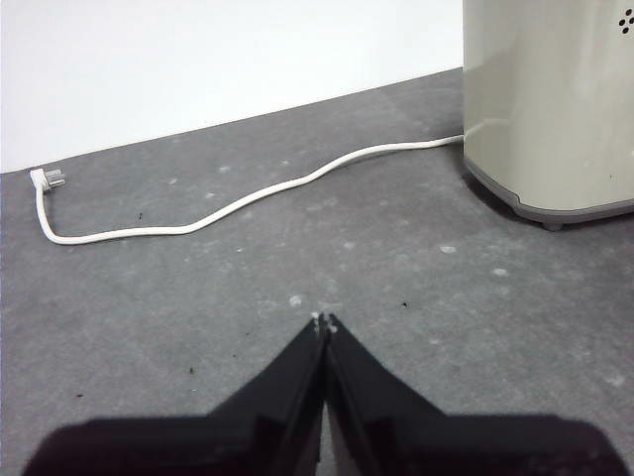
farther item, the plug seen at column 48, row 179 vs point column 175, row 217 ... The plug seen at column 48, row 179
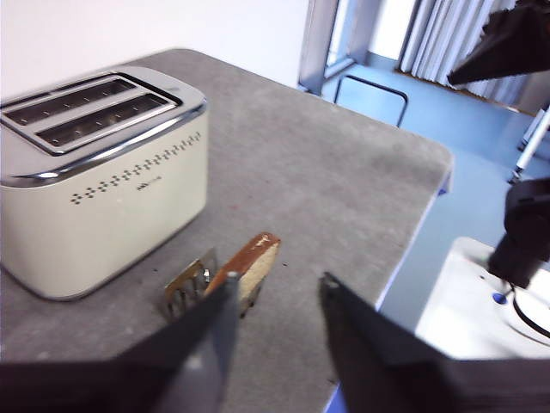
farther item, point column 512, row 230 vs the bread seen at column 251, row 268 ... Point column 512, row 230
